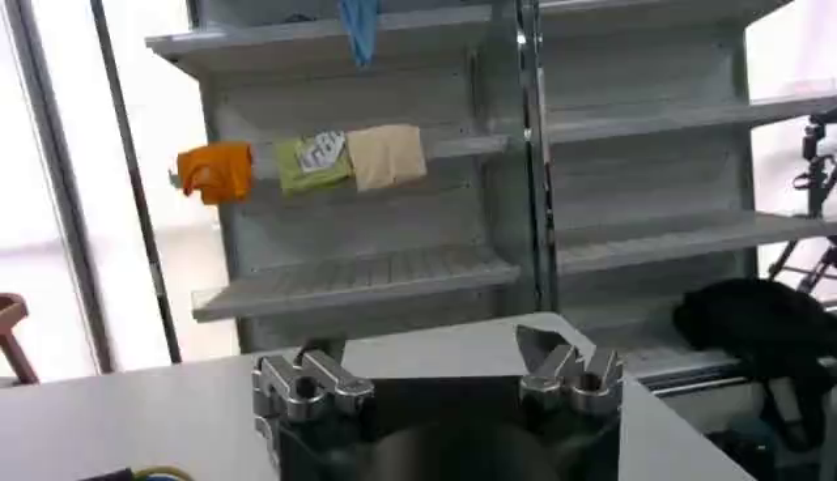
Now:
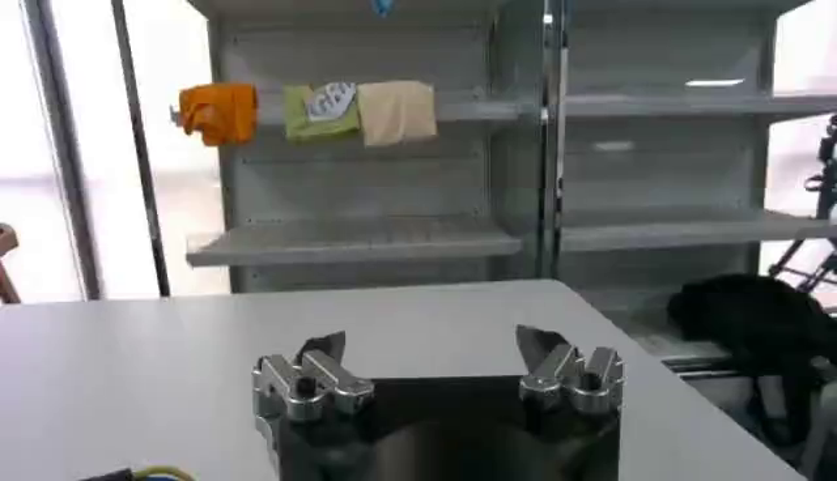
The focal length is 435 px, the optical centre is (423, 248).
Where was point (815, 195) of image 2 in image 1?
[804, 193]
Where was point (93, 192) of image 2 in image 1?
[98, 255]
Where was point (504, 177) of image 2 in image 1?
[496, 205]
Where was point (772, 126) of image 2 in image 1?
[752, 130]
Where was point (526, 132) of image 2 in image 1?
[513, 163]
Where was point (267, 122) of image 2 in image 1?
[262, 176]
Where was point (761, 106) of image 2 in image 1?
[740, 115]
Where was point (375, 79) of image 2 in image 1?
[364, 124]
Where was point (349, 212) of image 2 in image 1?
[349, 252]
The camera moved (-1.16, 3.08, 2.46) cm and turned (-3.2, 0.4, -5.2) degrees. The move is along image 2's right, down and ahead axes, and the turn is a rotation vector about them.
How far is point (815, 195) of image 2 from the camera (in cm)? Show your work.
Same point in image 1: (804, 193)
Lens distortion: small
With the camera's turn undone = (804, 193) rotated by (3.2, -0.4, 5.2) degrees = (806, 203)
Shift in x = 806 - 815 = -9 px, too small to triangulate
Estimated depth ≈ 159.5 cm
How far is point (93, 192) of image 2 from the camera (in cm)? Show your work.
Same point in image 1: (98, 255)
Lens distortion: small
With the camera's turn undone = (98, 255) rotated by (3.2, -0.4, 5.2) degrees = (94, 201)
Shift in y = 201 - 192 = 9 px, too small to triangulate
Estimated depth ≈ 169.6 cm
